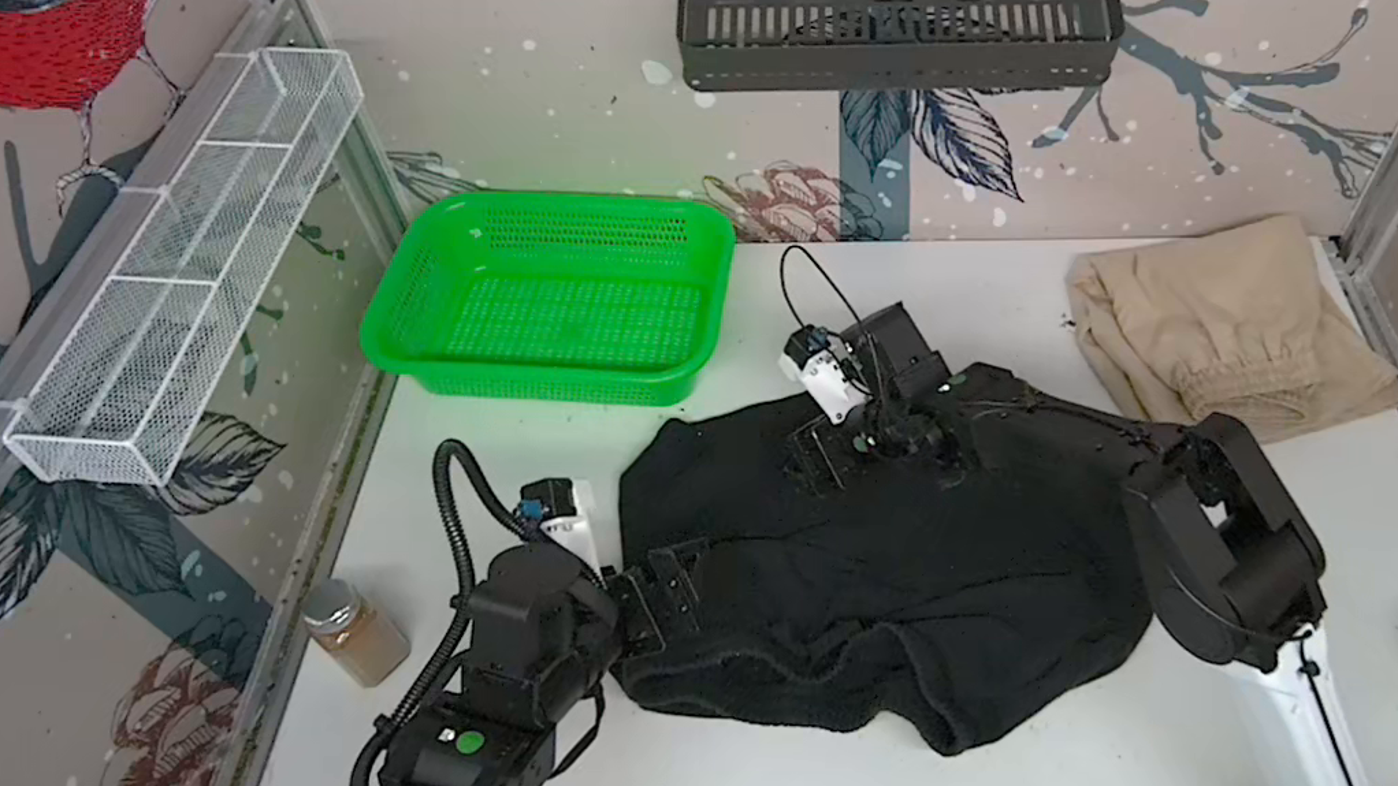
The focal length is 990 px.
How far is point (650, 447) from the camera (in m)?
1.021
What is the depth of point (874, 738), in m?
0.848
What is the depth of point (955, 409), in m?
0.752
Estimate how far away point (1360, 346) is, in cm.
112.8
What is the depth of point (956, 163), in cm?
119.2
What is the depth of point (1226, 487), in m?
0.635
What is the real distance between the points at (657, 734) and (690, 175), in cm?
63.1
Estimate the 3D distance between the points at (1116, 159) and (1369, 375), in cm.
36.7
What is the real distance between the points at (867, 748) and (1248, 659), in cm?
37.5
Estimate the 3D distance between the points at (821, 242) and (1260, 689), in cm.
78.8
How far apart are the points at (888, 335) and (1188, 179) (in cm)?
56.9
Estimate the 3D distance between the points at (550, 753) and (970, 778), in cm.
38.4
